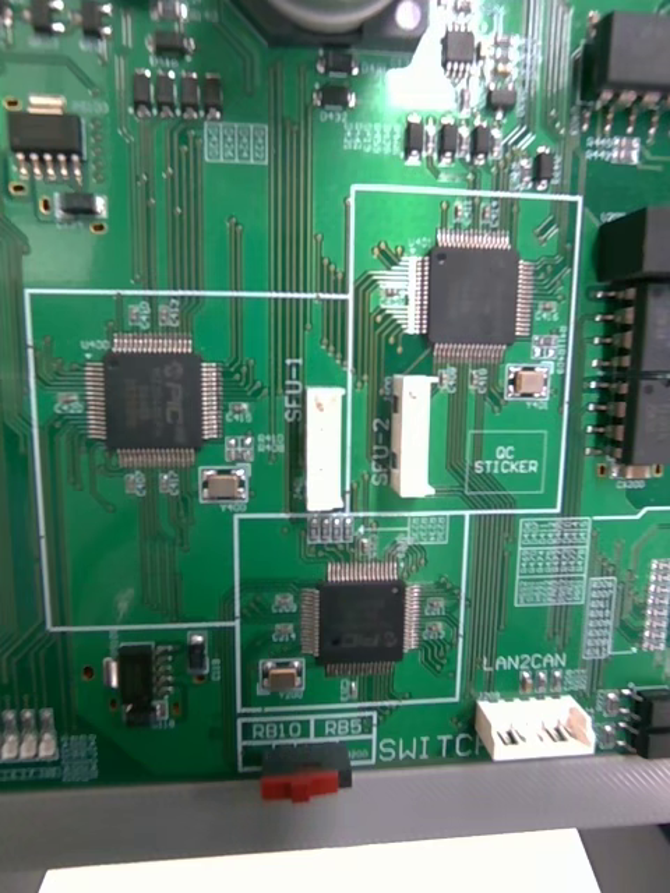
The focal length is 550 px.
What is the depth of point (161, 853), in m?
0.07
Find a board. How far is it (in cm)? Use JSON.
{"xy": [279, 281], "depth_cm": 5.7}
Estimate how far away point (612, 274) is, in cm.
5.8
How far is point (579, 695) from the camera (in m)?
0.07
